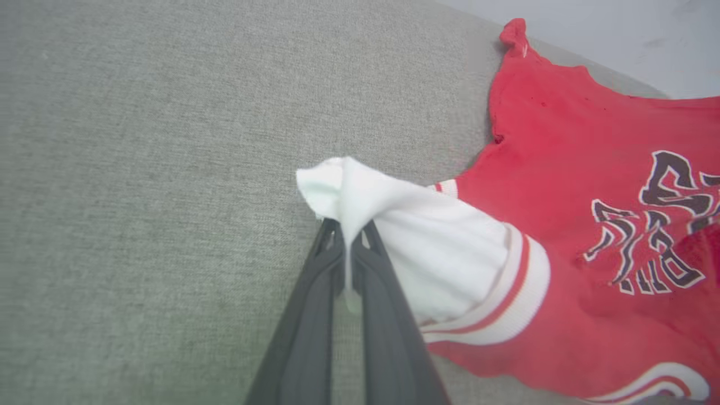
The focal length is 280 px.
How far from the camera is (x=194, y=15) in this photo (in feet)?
0.641

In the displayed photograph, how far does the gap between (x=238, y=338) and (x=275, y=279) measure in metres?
0.028

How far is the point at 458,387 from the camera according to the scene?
132mm

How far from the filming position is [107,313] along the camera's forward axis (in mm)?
105

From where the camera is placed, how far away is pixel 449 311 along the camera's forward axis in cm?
10.0

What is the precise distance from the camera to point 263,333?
118 millimetres

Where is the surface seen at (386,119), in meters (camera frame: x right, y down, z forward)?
(0.019, -0.051, 0.191)

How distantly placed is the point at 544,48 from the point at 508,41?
9.5cm

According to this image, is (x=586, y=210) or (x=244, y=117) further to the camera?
(x=586, y=210)

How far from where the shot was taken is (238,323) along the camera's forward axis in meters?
0.117

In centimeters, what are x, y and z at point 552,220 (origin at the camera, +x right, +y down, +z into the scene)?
(12.7, 1.9, 17.8)

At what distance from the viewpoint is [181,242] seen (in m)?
0.123

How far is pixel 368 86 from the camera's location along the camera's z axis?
0.665 feet

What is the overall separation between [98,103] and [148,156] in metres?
0.046

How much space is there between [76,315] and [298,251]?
9.1 centimetres

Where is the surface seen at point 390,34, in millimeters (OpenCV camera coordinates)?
(30, -146, 251)

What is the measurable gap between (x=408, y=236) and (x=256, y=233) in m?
0.075

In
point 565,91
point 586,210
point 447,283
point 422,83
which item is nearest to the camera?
point 447,283

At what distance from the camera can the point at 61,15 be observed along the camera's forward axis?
16.7cm

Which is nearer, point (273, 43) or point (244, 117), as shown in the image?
point (244, 117)

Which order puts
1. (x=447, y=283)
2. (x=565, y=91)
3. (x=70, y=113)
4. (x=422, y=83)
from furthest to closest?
(x=565, y=91) > (x=422, y=83) > (x=70, y=113) > (x=447, y=283)

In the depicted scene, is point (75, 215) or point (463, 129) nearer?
point (75, 215)

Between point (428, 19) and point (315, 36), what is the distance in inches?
5.69
